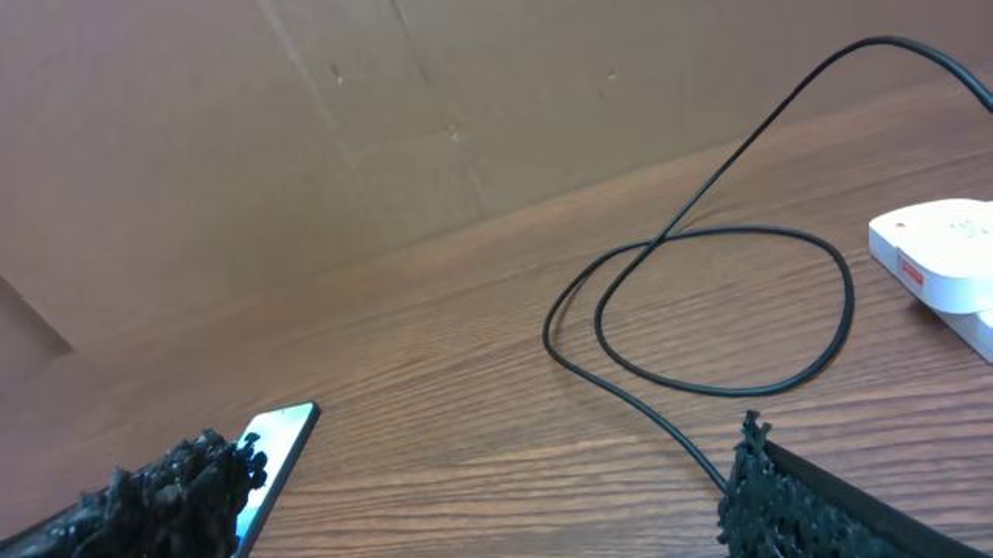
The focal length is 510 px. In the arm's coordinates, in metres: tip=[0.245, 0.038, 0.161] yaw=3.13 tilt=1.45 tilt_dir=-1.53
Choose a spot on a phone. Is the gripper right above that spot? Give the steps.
Phone: at (284, 425)
Spot straight below the gripper: below the image
Offset right in the image: about -0.265 m
Offset up in the image: about 0.235 m
Image right, in the arm's axes = (cos(yaw), sin(yaw)) = (cos(3.13), sin(3.13)) = (-1.000, 0.012)
Image up, in the arm's axes = (-sin(yaw), cos(yaw)) = (-0.012, -1.000)
Move = offset right * image right + offset up * image up = -0.265 * (-1.000, 0.012) + 0.235 * (-0.012, -1.000) = (0.262, -0.238) m
Goal = tip + move = (0.245, 0.038) + (0.262, -0.238) = (0.507, -0.200) m
Length of the move = sqrt(0.262^2 + (-0.238)^2) = 0.354 m
Lined up (within 0.02 m)? 0.354 >= 0.02, so no
